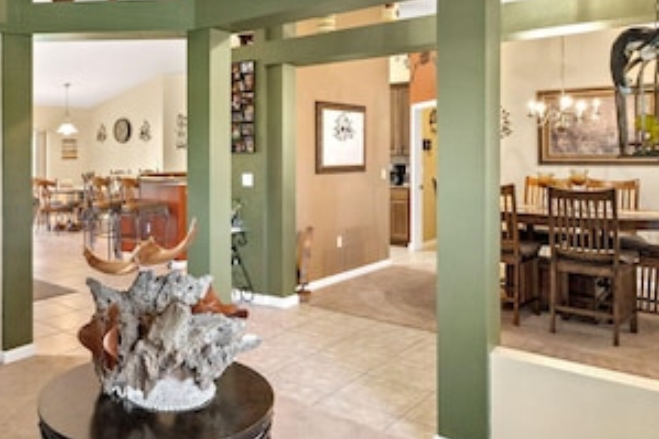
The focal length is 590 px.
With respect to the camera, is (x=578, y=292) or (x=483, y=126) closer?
(x=483, y=126)

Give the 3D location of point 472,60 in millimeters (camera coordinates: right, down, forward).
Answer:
(630, -752, 2923)

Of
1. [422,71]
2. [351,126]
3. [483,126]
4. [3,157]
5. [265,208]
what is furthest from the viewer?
[422,71]

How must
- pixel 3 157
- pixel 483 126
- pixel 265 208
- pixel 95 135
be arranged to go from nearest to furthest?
1. pixel 483 126
2. pixel 3 157
3. pixel 265 208
4. pixel 95 135

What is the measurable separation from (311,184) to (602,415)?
12.3 feet

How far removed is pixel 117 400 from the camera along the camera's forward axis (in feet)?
7.09

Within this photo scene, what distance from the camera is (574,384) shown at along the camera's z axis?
284 cm

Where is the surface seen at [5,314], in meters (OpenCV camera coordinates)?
(-2.21, 0.66, 3.67)

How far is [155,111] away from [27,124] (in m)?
7.34

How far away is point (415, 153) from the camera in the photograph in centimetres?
892

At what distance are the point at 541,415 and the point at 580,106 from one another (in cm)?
495

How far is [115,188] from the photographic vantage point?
28.7 ft

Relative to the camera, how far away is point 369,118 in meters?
7.07

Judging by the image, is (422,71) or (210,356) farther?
(422,71)

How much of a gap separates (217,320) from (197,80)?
2210 millimetres

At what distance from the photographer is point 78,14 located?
11.6ft

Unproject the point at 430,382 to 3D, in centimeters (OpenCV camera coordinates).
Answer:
(56, 99, 396)

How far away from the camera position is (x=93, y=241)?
8832 millimetres

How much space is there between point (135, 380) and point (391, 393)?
1999 millimetres

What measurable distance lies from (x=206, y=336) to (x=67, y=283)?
14.9 ft

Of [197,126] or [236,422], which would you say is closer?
[236,422]

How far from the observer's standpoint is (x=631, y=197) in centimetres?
700

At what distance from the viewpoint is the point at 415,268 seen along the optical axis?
25.2 ft
